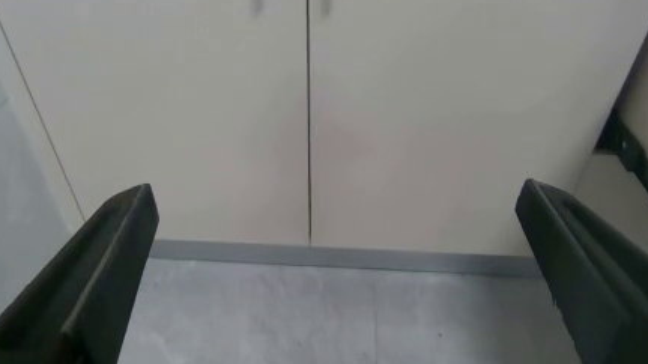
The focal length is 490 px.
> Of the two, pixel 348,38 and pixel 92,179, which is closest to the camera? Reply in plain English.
Between pixel 348,38 and pixel 92,179, the one closer to the camera is pixel 348,38.
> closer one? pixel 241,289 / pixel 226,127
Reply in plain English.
Between pixel 241,289 and pixel 226,127, the one that comes first in depth is pixel 226,127.
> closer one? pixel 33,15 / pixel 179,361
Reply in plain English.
In the depth comparison of pixel 33,15 and pixel 179,361, the closer one is pixel 33,15.
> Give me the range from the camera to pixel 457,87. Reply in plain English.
From the look of it, pixel 457,87 is 69.2 cm from the camera.
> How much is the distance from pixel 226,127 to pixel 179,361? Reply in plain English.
In the real scene, pixel 226,127 and pixel 179,361 are separated by 43.6 cm, point to point.
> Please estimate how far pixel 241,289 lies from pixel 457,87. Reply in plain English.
The distance of pixel 241,289 from pixel 457,87 is about 57.1 cm.
